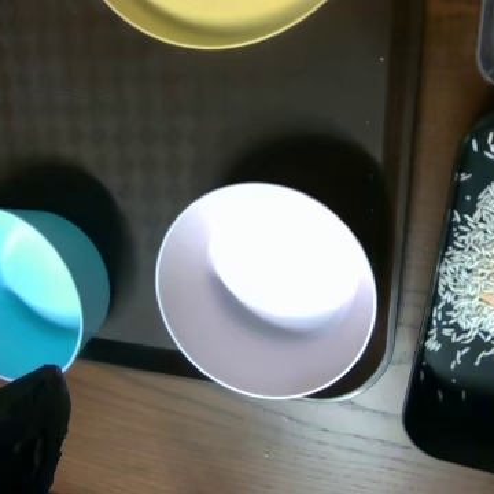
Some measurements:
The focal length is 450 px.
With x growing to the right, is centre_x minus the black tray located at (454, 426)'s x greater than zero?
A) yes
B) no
B) no
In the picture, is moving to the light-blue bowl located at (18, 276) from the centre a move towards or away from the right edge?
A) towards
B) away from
B) away from
